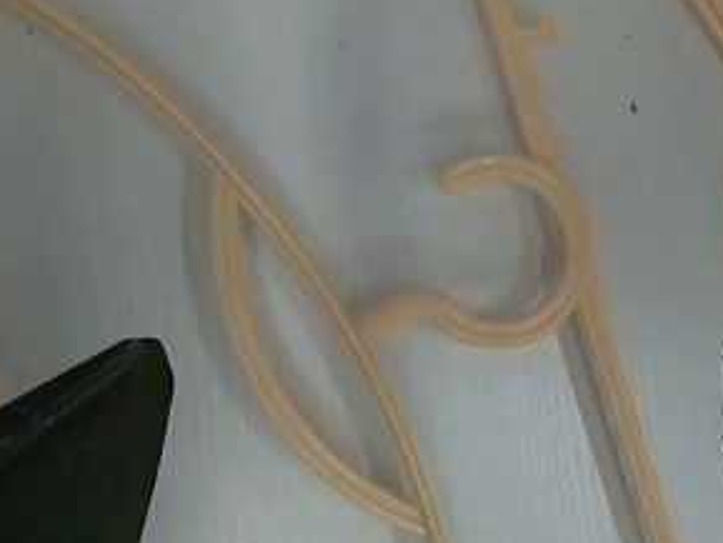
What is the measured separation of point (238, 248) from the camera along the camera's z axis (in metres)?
0.320

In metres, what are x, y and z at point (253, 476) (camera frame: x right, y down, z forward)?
(-0.034, 0.066, 0.323)

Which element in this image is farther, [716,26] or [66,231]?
[716,26]

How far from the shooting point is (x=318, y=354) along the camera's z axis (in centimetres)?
32.7

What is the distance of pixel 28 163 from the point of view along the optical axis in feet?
1.023

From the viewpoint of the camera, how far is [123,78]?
316 millimetres

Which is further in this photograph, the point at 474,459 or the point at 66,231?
the point at 474,459

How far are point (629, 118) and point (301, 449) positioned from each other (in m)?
0.166

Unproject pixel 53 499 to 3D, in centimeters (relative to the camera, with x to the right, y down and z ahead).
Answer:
(-3.4, 2.5, 11.2)

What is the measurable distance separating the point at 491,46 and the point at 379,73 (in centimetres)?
4.2

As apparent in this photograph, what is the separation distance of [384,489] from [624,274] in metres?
0.115

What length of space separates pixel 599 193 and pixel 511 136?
39mm

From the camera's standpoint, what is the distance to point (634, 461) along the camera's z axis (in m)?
0.346

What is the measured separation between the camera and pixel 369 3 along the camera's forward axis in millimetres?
334

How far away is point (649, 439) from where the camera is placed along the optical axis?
13.78 inches

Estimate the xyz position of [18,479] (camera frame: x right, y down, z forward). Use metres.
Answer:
(-0.035, 0.021, 0.103)

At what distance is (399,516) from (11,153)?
0.170m

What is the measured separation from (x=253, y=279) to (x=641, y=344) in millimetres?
141

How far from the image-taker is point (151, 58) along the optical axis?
321 mm

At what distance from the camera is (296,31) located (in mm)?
330
